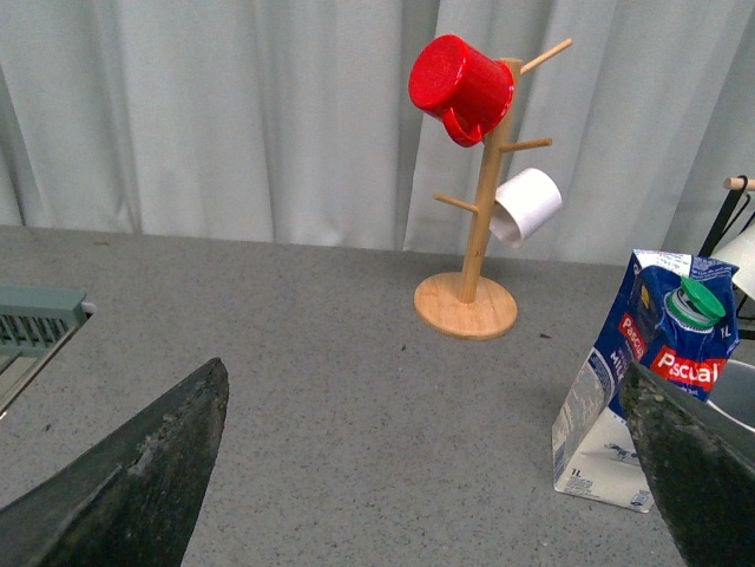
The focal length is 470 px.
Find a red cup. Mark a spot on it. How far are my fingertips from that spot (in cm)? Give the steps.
Where the fingertips would meet: pixel (424, 376), depth ≈ 10.2 cm
Red cup: pixel (463, 88), depth ≈ 39.3 cm
Forward = object depth − fingertip depth = 39.3 − 10.2 = 29.1 cm
Right of the fingertips ≈ 6.2 cm
Down from the fingertips ≈ -18.8 cm
Total distance = √(forward² + right² + down²) = √(29.1² + 6.2² + (-18.8)²) = 35.2 cm
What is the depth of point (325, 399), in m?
0.460
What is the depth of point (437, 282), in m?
0.625
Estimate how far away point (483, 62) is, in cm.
39.9
